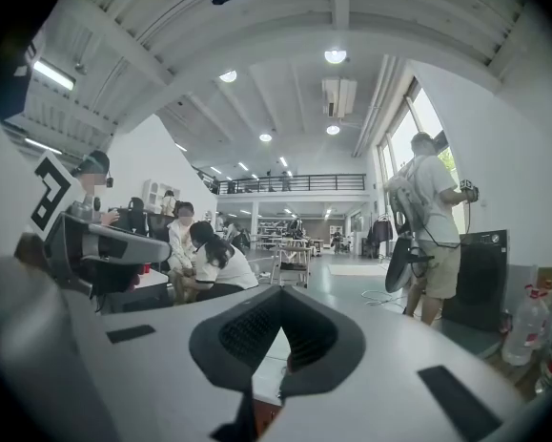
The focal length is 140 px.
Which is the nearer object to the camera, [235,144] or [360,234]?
[360,234]

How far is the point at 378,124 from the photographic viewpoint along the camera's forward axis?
11.147 ft

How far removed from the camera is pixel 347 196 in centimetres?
544.0

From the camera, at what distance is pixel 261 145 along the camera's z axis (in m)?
6.215

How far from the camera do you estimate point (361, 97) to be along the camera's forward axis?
331.3 cm

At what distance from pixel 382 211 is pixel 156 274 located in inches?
217.60

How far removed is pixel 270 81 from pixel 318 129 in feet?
9.241

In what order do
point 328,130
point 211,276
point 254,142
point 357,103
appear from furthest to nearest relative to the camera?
point 254,142, point 328,130, point 357,103, point 211,276

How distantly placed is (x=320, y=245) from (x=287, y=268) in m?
4.881

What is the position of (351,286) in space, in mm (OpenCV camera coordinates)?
(1196, 1071, 2040)

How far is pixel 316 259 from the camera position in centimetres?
454.2

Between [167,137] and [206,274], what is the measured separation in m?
4.245

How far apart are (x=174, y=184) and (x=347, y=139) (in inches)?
261.41

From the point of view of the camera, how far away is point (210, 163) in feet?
23.807

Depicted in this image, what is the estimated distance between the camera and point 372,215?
461.9 centimetres

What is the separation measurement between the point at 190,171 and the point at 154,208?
5.967 ft

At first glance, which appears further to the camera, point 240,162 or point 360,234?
point 240,162

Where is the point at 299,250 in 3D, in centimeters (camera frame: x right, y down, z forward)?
(27.6, 34.6, 165.0)

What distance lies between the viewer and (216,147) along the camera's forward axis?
6.419 meters

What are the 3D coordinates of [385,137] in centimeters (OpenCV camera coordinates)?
(370.6, -281.8, 370.1)

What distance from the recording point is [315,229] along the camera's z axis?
6399 mm

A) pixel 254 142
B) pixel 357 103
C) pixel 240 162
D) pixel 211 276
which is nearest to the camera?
pixel 211 276

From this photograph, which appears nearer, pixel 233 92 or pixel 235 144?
pixel 233 92
